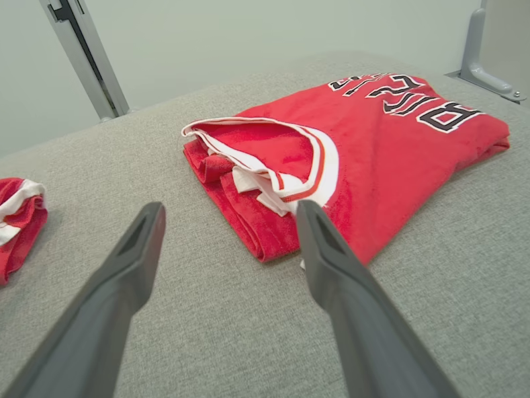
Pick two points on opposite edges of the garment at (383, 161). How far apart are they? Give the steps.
Actual size ≈ 21.4 cm
Opposite edges: (220, 209), (506, 126)
Size in the image = √((506 − 220)² + (209 − 126)²) = 298 px
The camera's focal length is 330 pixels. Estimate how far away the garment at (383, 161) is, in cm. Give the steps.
Depth = focal length × actual size ÷ size in the image = 330 × 21.4 ÷ 298 = 23.7 cm
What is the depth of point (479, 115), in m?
0.238
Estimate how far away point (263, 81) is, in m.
0.439
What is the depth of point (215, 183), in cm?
27.0
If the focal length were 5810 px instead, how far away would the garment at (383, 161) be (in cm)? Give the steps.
Depth = focal length × actual size ÷ size in the image = 5810 × 21.4 ÷ 298 = 417.2 cm
